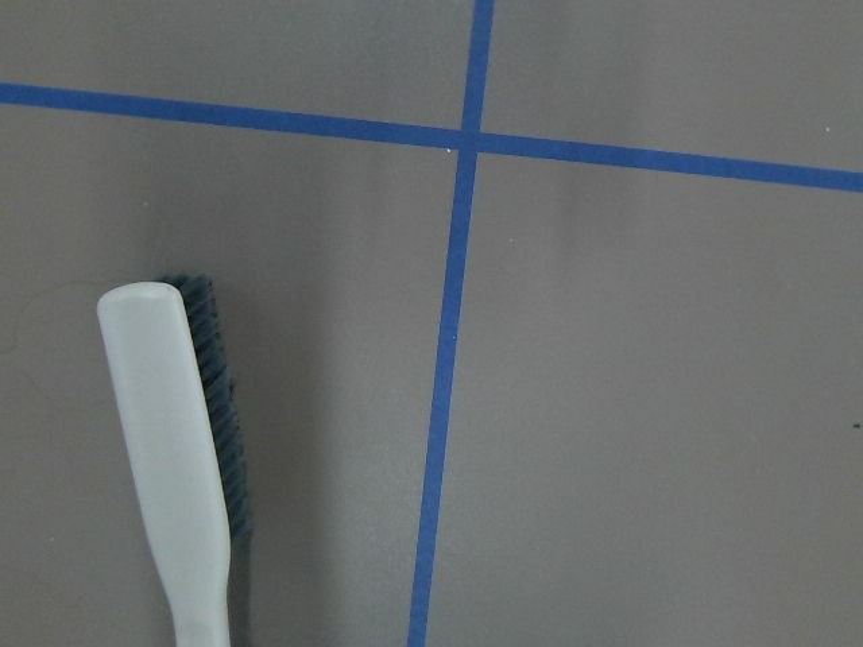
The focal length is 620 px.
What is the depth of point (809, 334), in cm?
33.6
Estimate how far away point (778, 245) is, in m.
0.33
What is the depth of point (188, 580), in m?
0.30
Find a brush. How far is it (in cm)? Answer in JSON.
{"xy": [171, 380], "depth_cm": 28.4}
